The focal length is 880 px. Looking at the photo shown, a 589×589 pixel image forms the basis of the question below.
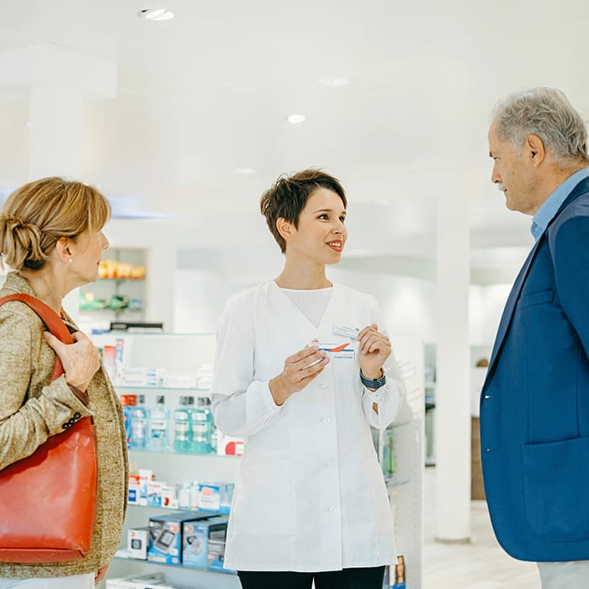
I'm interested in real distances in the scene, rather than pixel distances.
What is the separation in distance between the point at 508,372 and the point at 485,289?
13248mm

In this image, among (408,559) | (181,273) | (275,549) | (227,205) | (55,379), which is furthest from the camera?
(181,273)

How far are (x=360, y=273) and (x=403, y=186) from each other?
17.8 ft

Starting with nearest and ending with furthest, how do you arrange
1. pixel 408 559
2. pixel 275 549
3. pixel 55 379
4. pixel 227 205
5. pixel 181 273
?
pixel 55 379, pixel 275 549, pixel 408 559, pixel 227 205, pixel 181 273

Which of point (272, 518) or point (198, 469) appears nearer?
point (272, 518)

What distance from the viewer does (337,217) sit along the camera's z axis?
8.02ft

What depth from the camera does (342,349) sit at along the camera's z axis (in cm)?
228

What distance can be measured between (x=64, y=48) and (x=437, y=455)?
448cm

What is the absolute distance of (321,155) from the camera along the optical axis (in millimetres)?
7371

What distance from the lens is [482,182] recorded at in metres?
8.01

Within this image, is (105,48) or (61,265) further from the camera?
(105,48)

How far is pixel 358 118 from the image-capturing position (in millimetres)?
6070

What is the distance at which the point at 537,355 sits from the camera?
1.71 metres

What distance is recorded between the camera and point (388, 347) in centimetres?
226

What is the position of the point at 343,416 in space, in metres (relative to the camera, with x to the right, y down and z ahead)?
(0.13, 0.32, 2.30)

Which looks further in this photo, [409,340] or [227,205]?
[227,205]

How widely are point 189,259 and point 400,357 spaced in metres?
9.96

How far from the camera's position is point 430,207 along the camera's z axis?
30.3 ft

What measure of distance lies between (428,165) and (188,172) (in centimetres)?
229

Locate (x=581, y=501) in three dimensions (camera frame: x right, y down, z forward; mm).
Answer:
(545, 394, 1670)

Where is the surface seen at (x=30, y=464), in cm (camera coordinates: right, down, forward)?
(-53, 34, 176)

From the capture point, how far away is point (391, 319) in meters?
13.6

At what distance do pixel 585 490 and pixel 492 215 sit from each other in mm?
8525
